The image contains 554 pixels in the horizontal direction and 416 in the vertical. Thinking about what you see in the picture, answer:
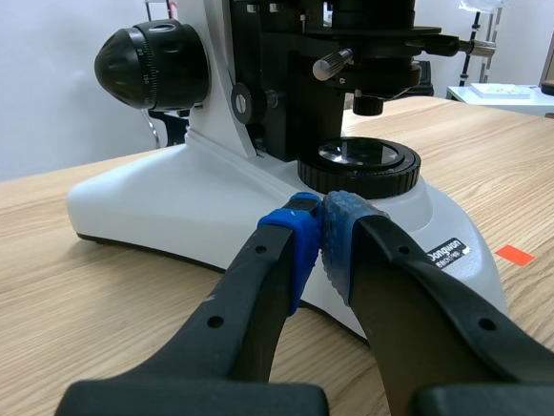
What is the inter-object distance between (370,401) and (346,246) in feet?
0.307

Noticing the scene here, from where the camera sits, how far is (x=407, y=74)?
0.164 metres

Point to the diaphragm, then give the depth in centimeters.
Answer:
(377, 73), 16.2 centimeters

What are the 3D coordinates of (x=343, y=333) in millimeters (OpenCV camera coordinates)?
(36, 68, 199)

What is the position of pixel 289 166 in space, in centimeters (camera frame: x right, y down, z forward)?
(0.7, -2.4, 21.7)

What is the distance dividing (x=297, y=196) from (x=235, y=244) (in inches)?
3.67

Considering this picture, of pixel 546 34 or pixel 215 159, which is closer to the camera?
pixel 215 159

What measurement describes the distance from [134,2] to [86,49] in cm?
21.3

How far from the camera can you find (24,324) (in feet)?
0.700

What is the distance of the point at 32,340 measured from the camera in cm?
20.4

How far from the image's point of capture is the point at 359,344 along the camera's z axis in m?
0.192

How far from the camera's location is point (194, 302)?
22.5cm

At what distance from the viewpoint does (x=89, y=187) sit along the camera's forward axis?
26.5cm

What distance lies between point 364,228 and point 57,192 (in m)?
0.364

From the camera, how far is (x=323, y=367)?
0.592ft

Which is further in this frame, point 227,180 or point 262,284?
point 227,180

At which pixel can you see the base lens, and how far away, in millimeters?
[358, 154], 194 millimeters

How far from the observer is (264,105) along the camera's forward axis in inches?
7.92

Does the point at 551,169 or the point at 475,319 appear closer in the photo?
the point at 475,319
